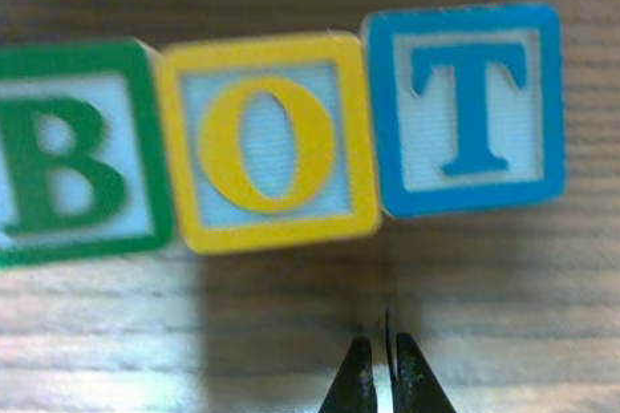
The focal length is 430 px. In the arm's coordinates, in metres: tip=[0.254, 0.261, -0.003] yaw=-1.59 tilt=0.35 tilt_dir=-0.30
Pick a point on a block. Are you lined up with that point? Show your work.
Block: pixel (465, 61)
Where the gripper would land: (370, 362)
Offset right in the picture ≈ 0.011 m
Offset up in the picture ≈ 0.061 m
Picture right, in the arm's axes = (cos(yaw), sin(yaw)) = (cos(-1.59), sin(-1.59)) = (-0.019, -1.000)
Picture up, in the arm's axes = (-sin(yaw), cos(yaw)) = (1.000, -0.019)
Move = offset right × picture right + offset up × picture up = 0.011 × (-0.019, -1.000) + 0.061 × (1.000, -0.019) = (0.061, -0.012) m
New position = tip + move = (0.254, 0.261) + (0.061, -0.012) = (0.315, 0.249) m
Distance to move = √(0.061² + (-0.012)²) = 0.062 m
Lined up (within 0.02 m)? 0.062 ≥ 0.02, so no
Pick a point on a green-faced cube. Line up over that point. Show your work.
Green-faced cube: pixel (61, 185)
Where the gripper would land: (370, 362)
Offset right in the picture ≈ -0.047 m
Offset up in the picture ≈ 0.042 m
Picture right, in the arm's axes = (cos(yaw), sin(yaw)) = (cos(-1.59), sin(-1.59)) = (-0.019, -1.000)
Picture up, in the arm's axes = (-sin(yaw), cos(yaw)) = (1.000, -0.019)
Move = offset right × picture right + offset up × picture up = -0.047 × (-0.019, -1.000) + 0.042 × (1.000, -0.019) = (0.043, 0.046) m
New position = tip + move = (0.254, 0.261) + (0.043, 0.046) = (0.297, 0.307) m
Distance to move = √(0.043² + 0.046²) = 0.063 m
Already lined up (within 0.02 m)? 0.063 ≥ 0.02, so no
